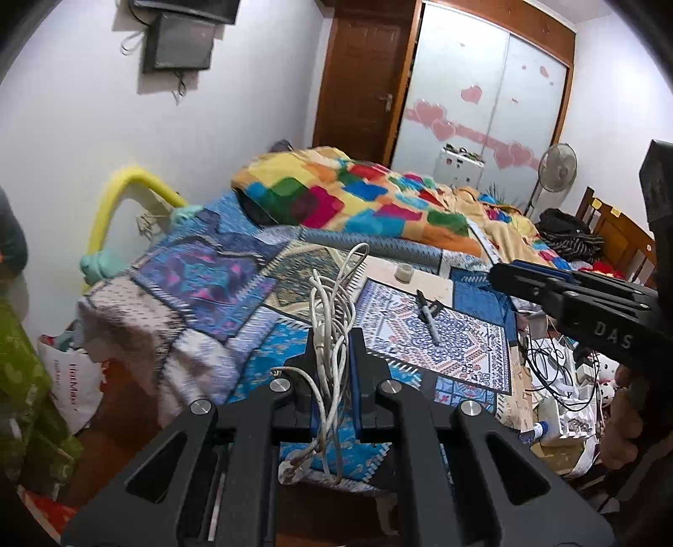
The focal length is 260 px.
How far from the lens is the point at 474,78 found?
1439 mm

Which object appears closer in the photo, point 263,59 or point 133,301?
point 133,301

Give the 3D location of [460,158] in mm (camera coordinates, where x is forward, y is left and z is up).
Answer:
(1578, -889, 807)

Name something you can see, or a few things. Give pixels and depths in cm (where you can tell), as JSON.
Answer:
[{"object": "standing fan", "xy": [557, 164]}, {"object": "rumpled multicoloured quilt", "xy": [358, 198], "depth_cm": 81.8}, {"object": "sliding wardrobe", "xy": [484, 93], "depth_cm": 148.7}, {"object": "bed", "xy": [202, 295], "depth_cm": 36.7}, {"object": "wooden door", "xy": [362, 80], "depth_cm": 215.4}]

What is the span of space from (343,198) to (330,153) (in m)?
0.473

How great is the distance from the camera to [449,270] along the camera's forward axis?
0.614 metres

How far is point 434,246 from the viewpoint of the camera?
64.0cm

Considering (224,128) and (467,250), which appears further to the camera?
(224,128)

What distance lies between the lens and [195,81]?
901 mm

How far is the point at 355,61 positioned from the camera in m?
2.032

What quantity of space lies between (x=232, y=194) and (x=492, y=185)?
2.135 m

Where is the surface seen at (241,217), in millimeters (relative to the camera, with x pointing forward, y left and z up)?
(766, 302, 170)

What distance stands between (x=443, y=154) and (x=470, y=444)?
1.955 meters

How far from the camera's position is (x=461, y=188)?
1.223m

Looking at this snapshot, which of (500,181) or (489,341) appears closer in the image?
(489,341)

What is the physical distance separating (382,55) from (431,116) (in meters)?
1.008

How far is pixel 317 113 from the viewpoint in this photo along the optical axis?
247.8cm

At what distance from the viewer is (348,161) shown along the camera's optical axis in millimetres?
1107
